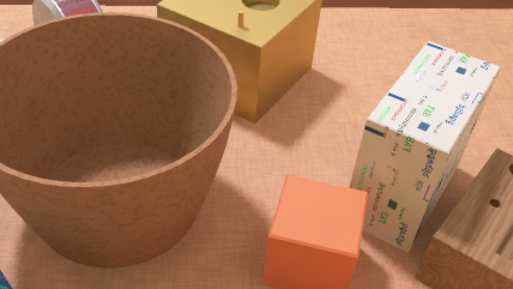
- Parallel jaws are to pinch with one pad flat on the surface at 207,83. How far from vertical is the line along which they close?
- 80°
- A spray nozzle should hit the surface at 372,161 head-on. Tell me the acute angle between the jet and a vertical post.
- 90°
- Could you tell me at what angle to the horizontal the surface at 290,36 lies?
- 90°
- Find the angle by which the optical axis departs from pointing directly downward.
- 47°
